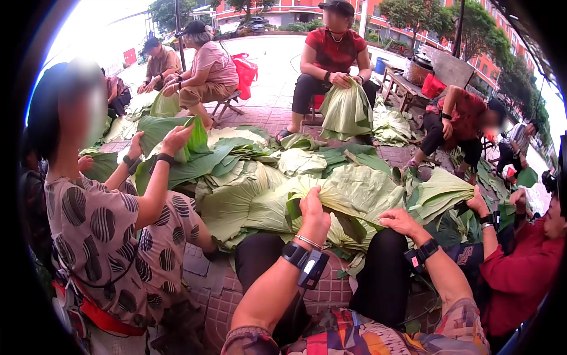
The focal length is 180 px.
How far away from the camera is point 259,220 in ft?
2.54

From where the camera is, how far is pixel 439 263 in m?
0.28

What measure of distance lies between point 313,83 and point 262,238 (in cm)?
99.2

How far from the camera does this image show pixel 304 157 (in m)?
0.98

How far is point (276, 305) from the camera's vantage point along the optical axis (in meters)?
0.26

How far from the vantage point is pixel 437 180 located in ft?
2.05

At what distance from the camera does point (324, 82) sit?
95.8cm

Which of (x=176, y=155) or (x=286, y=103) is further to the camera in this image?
(x=286, y=103)

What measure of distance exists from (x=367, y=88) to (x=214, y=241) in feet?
3.88

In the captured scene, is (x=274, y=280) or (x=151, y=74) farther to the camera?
(x=151, y=74)

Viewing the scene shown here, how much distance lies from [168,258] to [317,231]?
0.44 metres

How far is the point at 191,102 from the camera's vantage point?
1034 mm

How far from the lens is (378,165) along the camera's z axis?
0.94 meters

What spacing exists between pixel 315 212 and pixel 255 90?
193.0cm

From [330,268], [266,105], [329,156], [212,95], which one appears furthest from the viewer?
[266,105]

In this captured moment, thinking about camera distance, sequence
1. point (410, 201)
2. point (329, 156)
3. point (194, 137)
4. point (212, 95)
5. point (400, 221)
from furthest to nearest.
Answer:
point (212, 95)
point (329, 156)
point (410, 201)
point (194, 137)
point (400, 221)

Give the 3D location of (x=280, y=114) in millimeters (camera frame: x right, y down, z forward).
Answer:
(-139, -540, 1523)

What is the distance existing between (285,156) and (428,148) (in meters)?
0.86

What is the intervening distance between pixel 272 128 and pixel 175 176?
916 mm

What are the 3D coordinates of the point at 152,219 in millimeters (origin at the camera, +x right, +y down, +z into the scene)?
(-387, 116, 361)

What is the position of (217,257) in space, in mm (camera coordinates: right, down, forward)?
(-350, 357, 694)

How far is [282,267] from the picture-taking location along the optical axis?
29.2 centimetres

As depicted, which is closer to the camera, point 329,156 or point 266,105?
point 329,156
